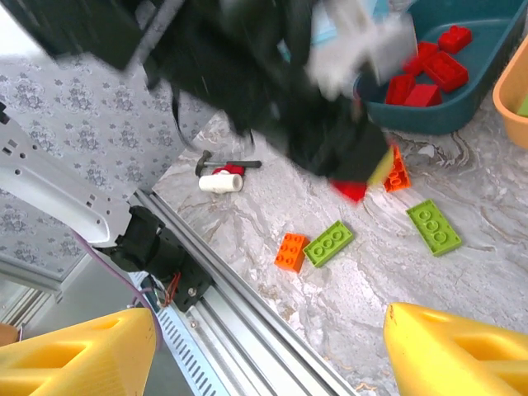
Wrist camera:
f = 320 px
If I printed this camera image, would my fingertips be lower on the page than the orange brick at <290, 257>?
Yes
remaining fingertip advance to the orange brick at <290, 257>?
Approximately 11.1 inches
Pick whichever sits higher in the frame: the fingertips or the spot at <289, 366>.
The fingertips
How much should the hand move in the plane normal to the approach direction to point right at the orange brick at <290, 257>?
1.3 inches to the right; 7.1 inches down
